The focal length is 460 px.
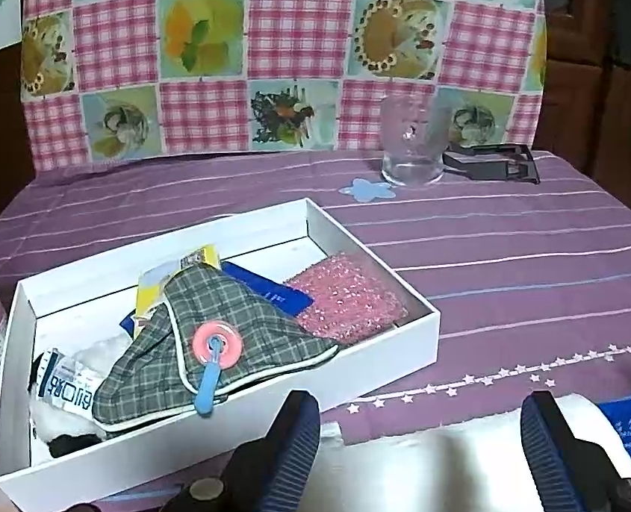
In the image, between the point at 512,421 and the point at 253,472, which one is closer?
the point at 253,472

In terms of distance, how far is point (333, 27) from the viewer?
522mm

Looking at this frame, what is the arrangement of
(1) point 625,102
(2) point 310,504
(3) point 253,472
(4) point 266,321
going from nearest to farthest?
(3) point 253,472 → (2) point 310,504 → (4) point 266,321 → (1) point 625,102

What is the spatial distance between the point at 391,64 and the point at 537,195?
253 millimetres

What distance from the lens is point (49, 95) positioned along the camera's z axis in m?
0.56

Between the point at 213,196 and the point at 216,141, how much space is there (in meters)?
0.14

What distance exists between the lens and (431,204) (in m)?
0.48

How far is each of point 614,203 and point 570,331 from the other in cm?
27.9

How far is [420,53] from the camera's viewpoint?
544 mm

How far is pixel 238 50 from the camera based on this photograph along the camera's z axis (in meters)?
0.54

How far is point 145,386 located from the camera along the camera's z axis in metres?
0.21

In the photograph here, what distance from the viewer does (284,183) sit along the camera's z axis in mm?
539

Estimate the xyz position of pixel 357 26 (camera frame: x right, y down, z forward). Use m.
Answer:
(0.040, -0.286, 0.520)

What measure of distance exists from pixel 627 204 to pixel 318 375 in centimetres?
73.5

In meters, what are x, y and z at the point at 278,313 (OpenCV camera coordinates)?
(-0.020, 0.030, 0.238)

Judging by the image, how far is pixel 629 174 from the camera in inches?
25.69

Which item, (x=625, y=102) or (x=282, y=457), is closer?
(x=282, y=457)

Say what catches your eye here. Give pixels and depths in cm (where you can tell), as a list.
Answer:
- open white box [386, 338]: 24.2 cm
- clear glass [412, 148]
- grey plaid pouch [278, 344]: 22.4 cm
- black holder [498, 163]: 52.0 cm
